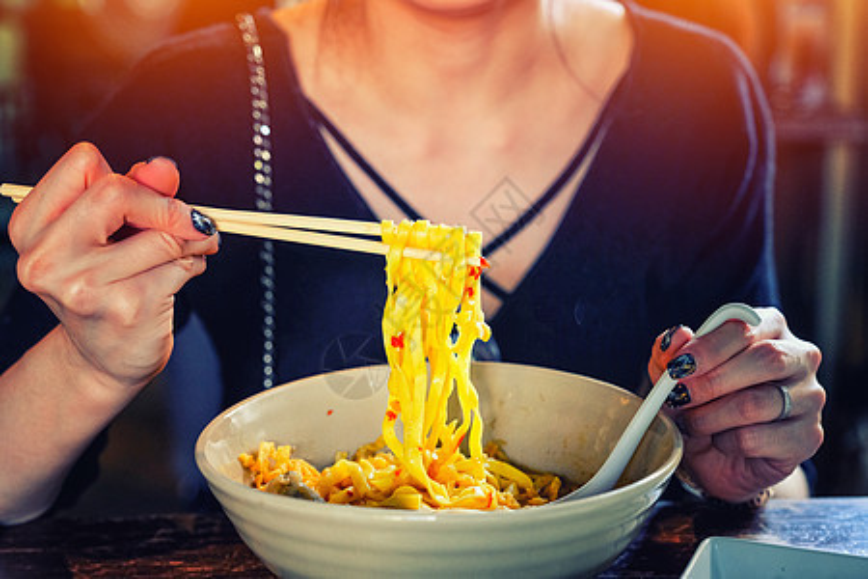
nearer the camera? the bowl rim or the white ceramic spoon The bowl rim
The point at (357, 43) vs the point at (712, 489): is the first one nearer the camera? No
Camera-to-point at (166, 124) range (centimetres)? About 88 cm
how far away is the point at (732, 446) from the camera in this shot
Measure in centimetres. About 66 cm
